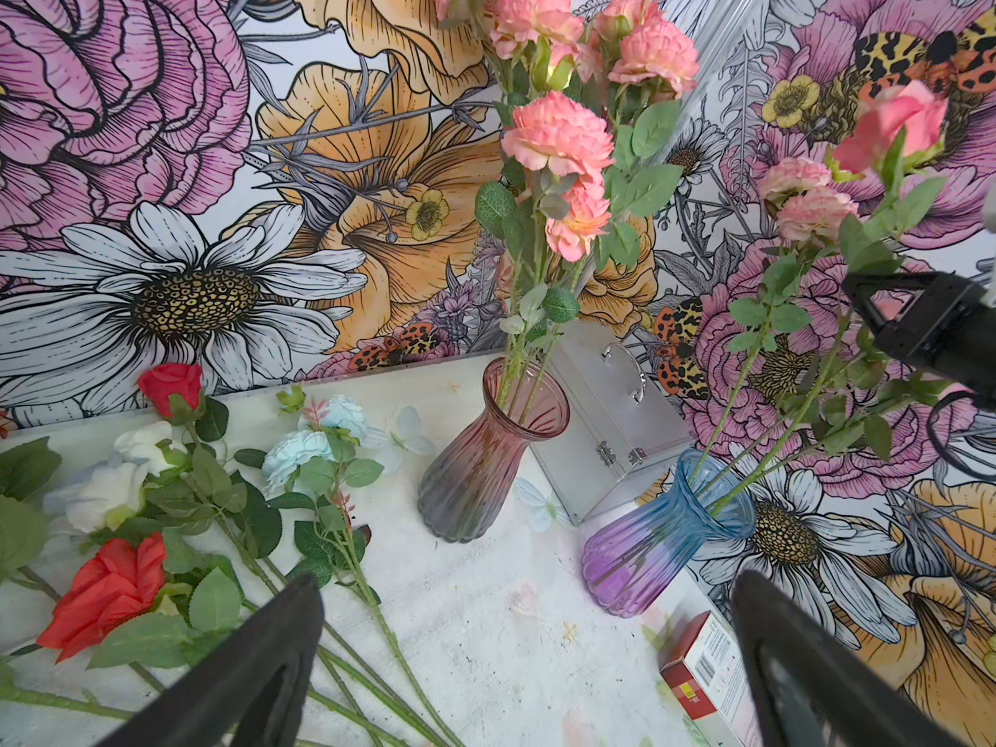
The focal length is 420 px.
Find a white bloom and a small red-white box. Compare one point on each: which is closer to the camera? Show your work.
White bloom: pixel (137, 447), depth ≈ 38.5 cm
Small red-white box: pixel (705, 670), depth ≈ 51.3 cm
Comparison: 38.5 < 51.3
Closer to the camera: white bloom
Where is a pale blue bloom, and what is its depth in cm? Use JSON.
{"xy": [307, 444], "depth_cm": 44.3}
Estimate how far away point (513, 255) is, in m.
0.34
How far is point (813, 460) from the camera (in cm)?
60.1
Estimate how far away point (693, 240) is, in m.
0.67
